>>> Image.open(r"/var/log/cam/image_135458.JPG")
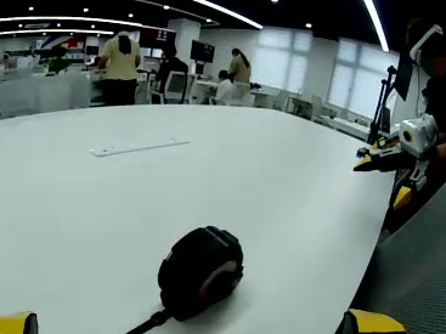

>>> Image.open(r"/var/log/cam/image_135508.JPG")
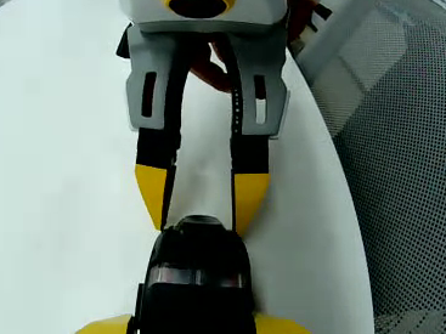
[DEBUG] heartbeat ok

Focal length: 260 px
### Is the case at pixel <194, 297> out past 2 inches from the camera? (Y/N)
Y

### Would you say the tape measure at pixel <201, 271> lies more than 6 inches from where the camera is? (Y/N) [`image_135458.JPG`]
Y

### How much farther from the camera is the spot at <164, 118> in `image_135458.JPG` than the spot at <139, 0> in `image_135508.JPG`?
39.0 inches

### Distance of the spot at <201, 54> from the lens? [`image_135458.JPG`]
188.3 inches

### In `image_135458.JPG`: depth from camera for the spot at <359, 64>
197.7 inches

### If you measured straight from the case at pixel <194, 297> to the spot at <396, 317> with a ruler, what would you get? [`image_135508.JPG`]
7.7 inches

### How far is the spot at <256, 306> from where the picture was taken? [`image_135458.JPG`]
10.2 inches

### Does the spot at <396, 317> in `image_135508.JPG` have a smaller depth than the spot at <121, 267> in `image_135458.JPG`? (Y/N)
Y

